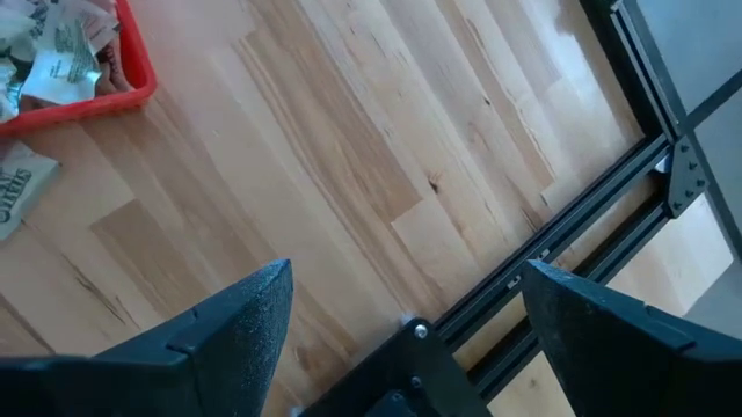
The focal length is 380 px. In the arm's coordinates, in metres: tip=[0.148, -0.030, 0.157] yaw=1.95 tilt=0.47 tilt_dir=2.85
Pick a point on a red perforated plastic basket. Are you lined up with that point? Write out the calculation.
Red perforated plastic basket: pixel (42, 117)
Going straight down, the gripper lands at: (320, 236)
Error right in the picture ≈ -0.144 m
Error up in the picture ≈ 0.063 m
Picture right, in the arm's axes = (cos(yaw), sin(yaw)) = (cos(1.95), sin(1.95)) = (-0.370, 0.929)
Picture up, in the arm's axes = (-sin(yaw), cos(yaw)) = (-0.929, -0.370)
Move = error right × picture right + error up × picture up = -0.144 × (-0.370, 0.929) + 0.063 × (-0.929, -0.370) = (-0.005, -0.157) m
New position = tip + move = (0.148, -0.030) + (-0.005, -0.157) = (0.143, -0.187) m
Distance to move = √((-0.005)² + (-0.157)²) = 0.157 m
Lined up (within 0.02 m)? 0.157 ≥ 0.02, so no
